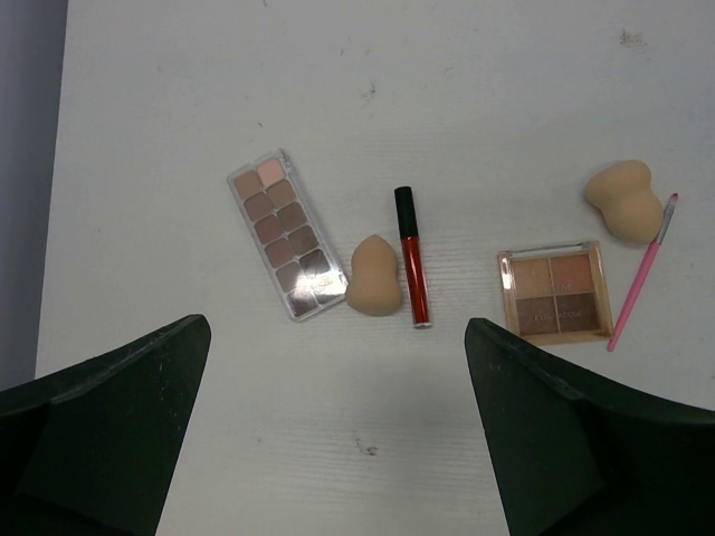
[request] For 'the gripper does not have the red lipstick on its ___ side' to be accurate in the camera view, which word goes in the blank, right or left?
A. left B. right
[reply] A
[request] If the red lipstick slid a bit rightward in the camera's view, would the room between it and the gripper become smaller or larger?
A. larger B. smaller
[reply] A
